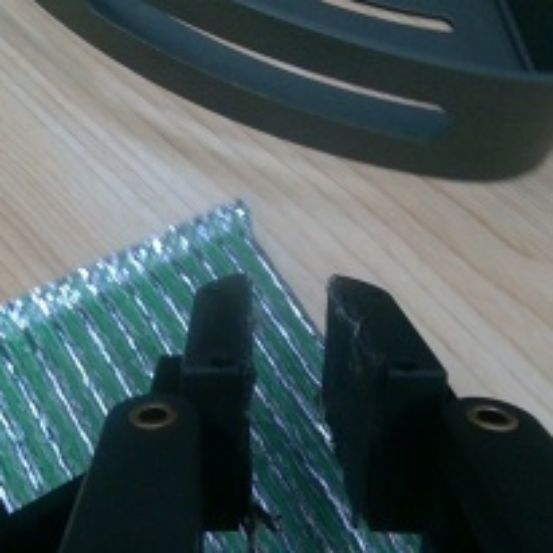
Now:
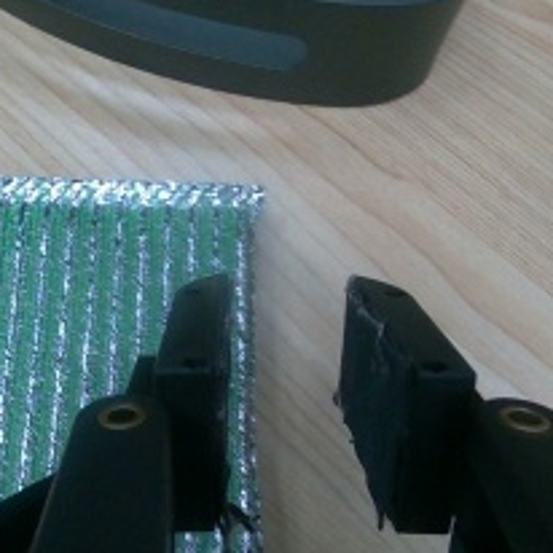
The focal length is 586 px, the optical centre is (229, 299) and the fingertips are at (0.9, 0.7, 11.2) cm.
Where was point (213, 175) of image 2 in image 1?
[341, 242]
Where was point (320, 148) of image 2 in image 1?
[448, 222]
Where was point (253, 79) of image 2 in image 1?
[383, 148]
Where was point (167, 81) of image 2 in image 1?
[291, 146]
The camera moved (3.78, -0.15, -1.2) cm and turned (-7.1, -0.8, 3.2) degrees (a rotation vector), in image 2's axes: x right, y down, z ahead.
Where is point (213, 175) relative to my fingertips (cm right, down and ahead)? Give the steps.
In image 1: (341, 242)
Lens distortion: small
With the camera's turn undone = (341, 242) rotated by (7.1, 0.8, -3.2) degrees = (346, 161)
Disparity in x = 346 - 213 = 133 px
Pixels from centre = 346 - 229 = 117 px
Depth = (focal length × move right - pixels from centre × move ahead) / disparity = (586 × 3.78 - 117 × (-1.2)) / 133 = (2215.08 - (-140.4)) / 133 = 2355.48 / 133 = 17.7 cm
Right of the camera = (x - centre x) × depth / focal length = (213 - 229) × 17.7 / 586 = -0.5 cm
Down from the camera = (y - centre y) × depth / focal length = (175 - 299) × 17.7 / 586 = -3.7 cm
From the fingertips = (right, down, depth) - fingertips = (-0.5, -3.7, 17.7) - (0.9, 0.7, 11.2) = (-1.4, -4.4, 6.5) cm
Between the fingers? no
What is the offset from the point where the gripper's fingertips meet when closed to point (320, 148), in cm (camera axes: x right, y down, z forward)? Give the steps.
In image 1: (448, 222)
Lens distortion: small
With the camera's turn undone = (448, 222) rotated by (7.1, 0.8, -3.2) degrees = (456, 133)
Disparity in x = 456 - 320 = 136 px
Pixels from centre = 456 - 229 = 227 px
Depth = (focal length × move right - pixels from centre × move ahead) / disparity = (586 × 3.78 - 227 × (-1.2)) / 136 = (2215.08 - (-272.4)) / 136 = 2487.48 / 136 = 18.3 cm
Right of the camera = (x - centre x) × depth / focal length = (320 - 229) × 18.3 / 586 = 2.8 cm
Down from the camera = (y - centre y) × depth / focal length = (148 - 299) × 18.3 / 586 = -4.7 cm
From the fingertips = (right, down, depth) - fingertips = (2.8, -4.7, 18.3) - (0.9, 0.7, 11.2) = (1.9, -5.4, 7.1) cm
Between the fingers? no
